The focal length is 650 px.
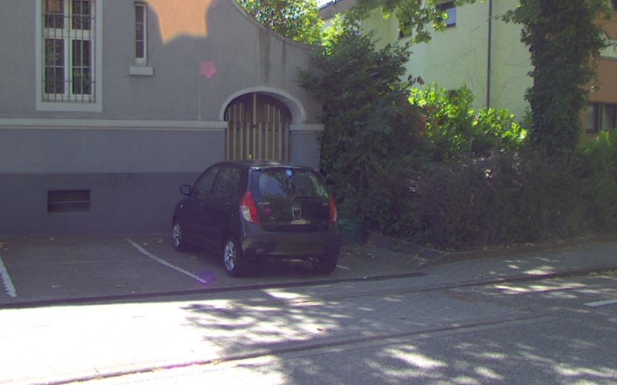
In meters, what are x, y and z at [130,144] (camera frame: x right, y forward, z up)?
(-3.43, 12.16, 0.88)

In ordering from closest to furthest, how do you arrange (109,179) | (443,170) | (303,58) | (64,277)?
1. (64,277)
2. (443,170)
3. (109,179)
4. (303,58)

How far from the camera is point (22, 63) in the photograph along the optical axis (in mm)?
11168

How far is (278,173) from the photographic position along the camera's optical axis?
8.87m

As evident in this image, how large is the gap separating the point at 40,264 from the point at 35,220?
3.11 meters

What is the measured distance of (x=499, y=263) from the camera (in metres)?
10.2

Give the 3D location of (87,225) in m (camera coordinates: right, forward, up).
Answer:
(-4.18, 11.86, -0.62)

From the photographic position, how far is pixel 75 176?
460 inches

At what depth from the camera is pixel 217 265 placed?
9212 mm

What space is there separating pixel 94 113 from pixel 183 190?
283 cm

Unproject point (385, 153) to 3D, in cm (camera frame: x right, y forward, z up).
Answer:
(147, 1326, 75)

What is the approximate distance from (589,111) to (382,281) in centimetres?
1426

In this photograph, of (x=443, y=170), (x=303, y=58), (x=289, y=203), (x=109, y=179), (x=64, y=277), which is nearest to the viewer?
(x=64, y=277)

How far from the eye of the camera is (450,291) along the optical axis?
8.33 metres

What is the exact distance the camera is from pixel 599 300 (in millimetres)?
7951

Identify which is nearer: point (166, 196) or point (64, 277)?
point (64, 277)

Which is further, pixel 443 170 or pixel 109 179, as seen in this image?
pixel 109 179

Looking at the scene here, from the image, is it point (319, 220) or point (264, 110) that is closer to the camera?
point (319, 220)

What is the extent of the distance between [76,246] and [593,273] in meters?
7.67

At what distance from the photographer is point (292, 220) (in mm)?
8773

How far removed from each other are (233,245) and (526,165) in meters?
6.24

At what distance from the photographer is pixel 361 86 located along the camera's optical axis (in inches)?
537

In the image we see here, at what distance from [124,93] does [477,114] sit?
969 cm
